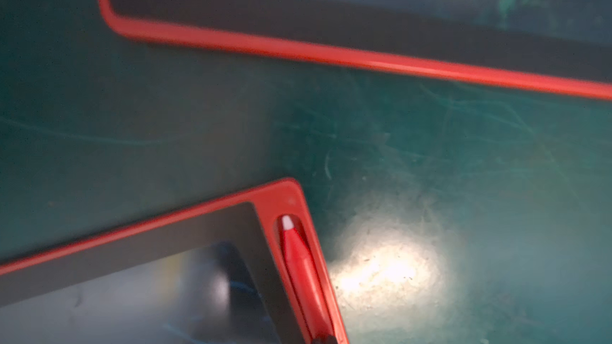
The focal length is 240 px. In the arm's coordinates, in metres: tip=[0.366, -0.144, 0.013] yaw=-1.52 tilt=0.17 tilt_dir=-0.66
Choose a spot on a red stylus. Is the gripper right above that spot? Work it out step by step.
Red stylus: at (300, 265)
Going straight down, the gripper lands at: (323, 336)
Gap right in the image ≈ -0.007 m
Gap up in the image ≈ 0.034 m
Image right, in the arm's axes = (cos(yaw), sin(yaw)) = (cos(-1.52), sin(-1.52)) = (0.051, -0.999)
Image up, in the arm's axes = (-sin(yaw), cos(yaw)) = (0.999, 0.051)
Move = gap right × image right + gap up × image up = -0.007 × (0.051, -0.999) + 0.034 × (0.999, 0.051) = (0.034, 0.009) m
New position = tip + move = (0.366, -0.144) + (0.034, 0.009) = (0.400, -0.135) m
Distance to move = √(0.034² + 0.009²) = 0.035 m
Lined up (within 0.02 m)? 0.035 ≥ 0.02, so no
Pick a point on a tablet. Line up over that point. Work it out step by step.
Tablet: at (569, 33)
Going straight down, the gripper lands at: (323, 336)
Gap right in the image ≈ 0.070 m
Gap up in the image ≈ 0.099 m
Image right, in the arm's axes = (cos(yaw), sin(yaw)) = (cos(-1.52), sin(-1.52)) = (0.051, -0.999)
Image up, in the arm's axes = (-sin(yaw), cos(yaw)) = (0.999, 0.051)
Move = gap right × image right + gap up × image up = 0.070 × (0.051, -0.999) + 0.099 × (0.999, 0.051) = (0.102, -0.065) m
New position = tip + move = (0.366, -0.144) + (0.102, -0.065) = (0.468, -0.209) m
Distance to move = √(0.102² + (-0.065)²) = 0.121 m
Lined up to begin with (within 0.02 m)? 0.121 ≥ 0.02, so no
